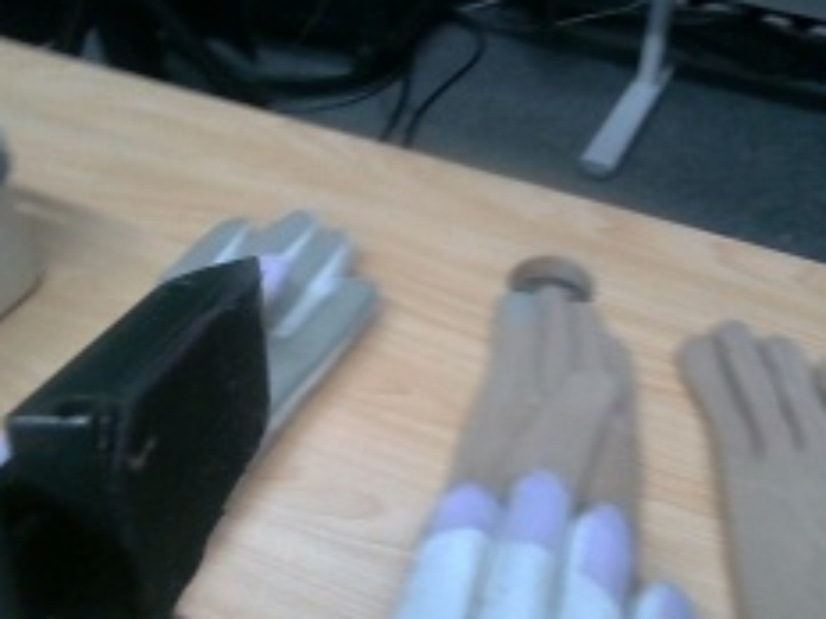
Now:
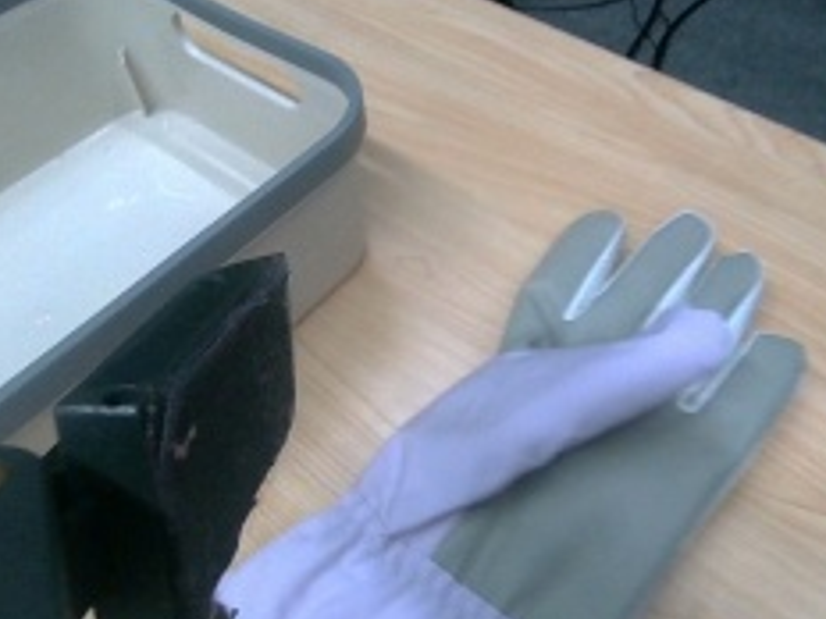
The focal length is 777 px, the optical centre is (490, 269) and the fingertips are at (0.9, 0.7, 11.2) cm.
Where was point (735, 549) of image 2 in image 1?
[325, 428]
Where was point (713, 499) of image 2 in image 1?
[297, 393]
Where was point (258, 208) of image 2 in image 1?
out of view
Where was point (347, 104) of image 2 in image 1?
out of view
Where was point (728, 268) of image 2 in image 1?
[322, 240]
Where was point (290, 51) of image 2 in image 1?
out of view
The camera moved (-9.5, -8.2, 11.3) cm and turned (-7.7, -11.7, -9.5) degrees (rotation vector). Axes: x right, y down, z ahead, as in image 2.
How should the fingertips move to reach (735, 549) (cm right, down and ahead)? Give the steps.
In image 1: (325, 428)
Lens distortion: small
Without the rotation = (325, 428) rotated by (7.7, 11.7, 9.5) degrees = (473, 304)
Parallax in x = 473 - 735 = -262 px
Pixels from centre = 473 - 490 = -17 px
Depth = (focal length · move right - pixels from centre · move ahead) / parallax = (777 · (-9.5) - (-17) · 11.3) / (-262) = (-7381.5 - (-192.1)) / (-262) = -7189.4 / (-262) = 27.4 cm
Right of the camera = (x - centre x) · depth / focal length = (735 - 490) · 27.4 / 777 = 8.6 cm
Down from the camera = (y - centre y) · depth / focal length = (549 - 269) · 27.4 / 777 = 9.9 cm
Offset = (right, down, depth) - fingertips = (8.6, 9.9, 27.4) - (0.9, 0.7, 11.2) = (7.7, 9.2, 16.2) cm
If I closed now, would that point be between the fingertips? no
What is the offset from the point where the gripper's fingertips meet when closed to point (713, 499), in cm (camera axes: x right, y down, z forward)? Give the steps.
In image 1: (297, 393)
Lens distortion: small
Without the rotation = (297, 393) rotated by (7.7, 11.7, 9.5) degrees = (452, 266)
Parallax in x = 452 - 713 = -261 px
Pixels from centre = 452 - 490 = -38 px
Depth = (focal length · move right - pixels from centre · move ahead) / parallax = (777 · (-9.5) - (-38) · 11.3) / (-261) = (-7381.5 - (-429.4)) / (-261) = -6952.1 / (-261) = 26.6 cm
Right of the camera = (x - centre x) · depth / focal length = (713 - 490) · 26.6 / 777 = 7.6 cm
Down from the camera = (y - centre y) · depth / focal length = (499 - 269) · 26.6 / 777 = 7.9 cm
Offset = (right, down, depth) - fingertips = (7.6, 7.9, 26.6) - (0.9, 0.7, 11.2) = (6.7, 7.2, 15.4) cm
If I closed now, would that point be between the fingertips? no
